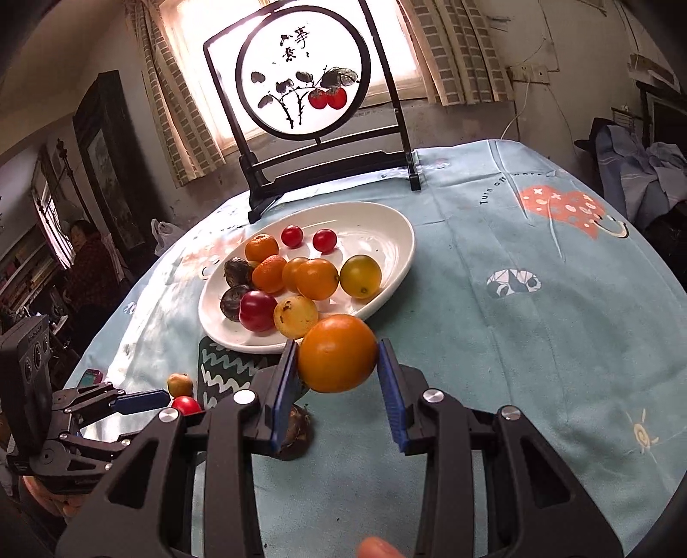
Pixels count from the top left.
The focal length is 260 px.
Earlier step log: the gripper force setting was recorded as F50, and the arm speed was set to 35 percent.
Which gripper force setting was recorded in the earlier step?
The setting was F50.

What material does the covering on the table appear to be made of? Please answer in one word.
Fabric

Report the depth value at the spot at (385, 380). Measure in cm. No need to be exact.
Somewhere near 10 cm.

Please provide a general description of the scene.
A gripper holds a round orange fruit above a table covered with a pale blue cloth, in front of a white plate of assorted fruit. Behind the plate stands a dark frame with a round panel showing a plant with red fruit and written characters. A window with patterned curtains is in the background, and part of a second gripper is visible on the left.

